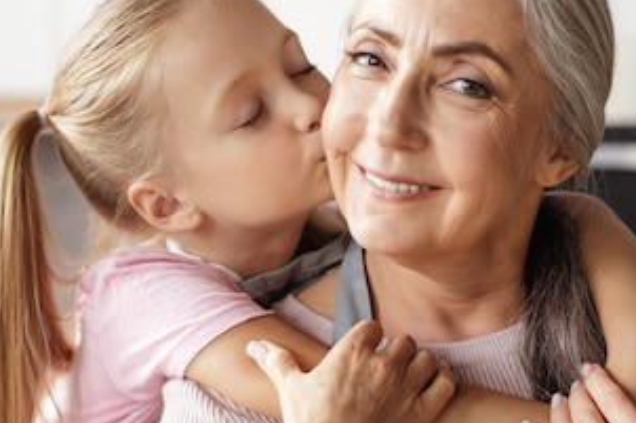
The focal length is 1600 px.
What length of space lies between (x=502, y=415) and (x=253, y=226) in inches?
14.9

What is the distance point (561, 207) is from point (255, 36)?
1.14 ft

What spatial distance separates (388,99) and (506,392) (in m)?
0.31

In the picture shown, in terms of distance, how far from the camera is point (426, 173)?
1348mm

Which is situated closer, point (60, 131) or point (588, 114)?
point (588, 114)

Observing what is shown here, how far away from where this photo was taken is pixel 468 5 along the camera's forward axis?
1.35 m

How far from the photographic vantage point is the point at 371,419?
1.28 meters

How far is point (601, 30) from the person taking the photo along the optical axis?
4.61ft

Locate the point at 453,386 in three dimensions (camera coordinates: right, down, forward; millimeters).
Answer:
(115, 148, 1355)

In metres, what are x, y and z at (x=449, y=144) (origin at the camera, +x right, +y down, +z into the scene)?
(0.11, -0.06, 1.35)

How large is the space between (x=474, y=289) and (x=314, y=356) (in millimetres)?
172

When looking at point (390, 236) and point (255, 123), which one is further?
point (255, 123)

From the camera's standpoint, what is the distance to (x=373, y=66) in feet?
4.54

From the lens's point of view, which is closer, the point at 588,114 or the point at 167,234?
the point at 588,114

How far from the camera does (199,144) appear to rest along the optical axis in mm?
1602

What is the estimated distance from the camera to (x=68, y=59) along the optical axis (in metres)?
1.68

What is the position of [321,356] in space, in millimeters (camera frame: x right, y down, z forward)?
(3, 129, 1428)

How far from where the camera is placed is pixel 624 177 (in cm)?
281

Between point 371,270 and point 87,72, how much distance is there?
1.20ft

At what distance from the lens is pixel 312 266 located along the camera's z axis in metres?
1.61

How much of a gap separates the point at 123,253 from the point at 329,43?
60.8 inches
